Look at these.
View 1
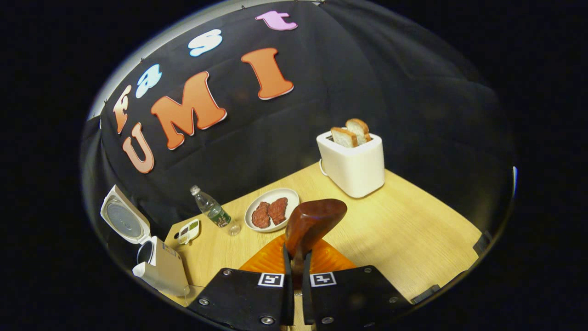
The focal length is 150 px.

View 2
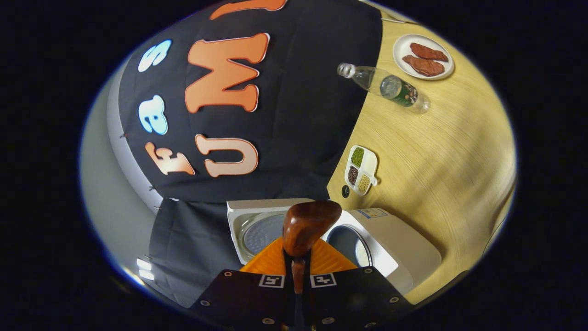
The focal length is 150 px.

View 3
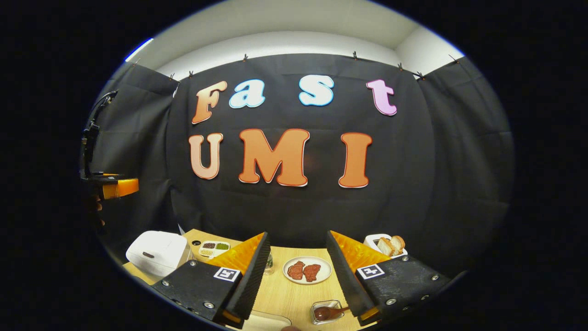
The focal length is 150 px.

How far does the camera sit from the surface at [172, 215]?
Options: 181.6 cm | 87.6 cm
87.6 cm
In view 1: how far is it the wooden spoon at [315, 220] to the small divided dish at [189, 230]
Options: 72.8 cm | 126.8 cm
72.8 cm
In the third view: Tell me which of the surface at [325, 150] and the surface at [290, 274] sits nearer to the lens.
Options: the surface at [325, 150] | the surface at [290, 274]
the surface at [290, 274]
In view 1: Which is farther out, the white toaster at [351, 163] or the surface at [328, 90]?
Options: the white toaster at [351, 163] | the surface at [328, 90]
the surface at [328, 90]
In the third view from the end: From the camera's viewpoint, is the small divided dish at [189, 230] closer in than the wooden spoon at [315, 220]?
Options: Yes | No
No
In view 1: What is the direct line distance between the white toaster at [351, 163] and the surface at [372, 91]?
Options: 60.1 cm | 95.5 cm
60.1 cm
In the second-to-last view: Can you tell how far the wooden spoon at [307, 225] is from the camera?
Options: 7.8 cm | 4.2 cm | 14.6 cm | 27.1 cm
7.8 cm
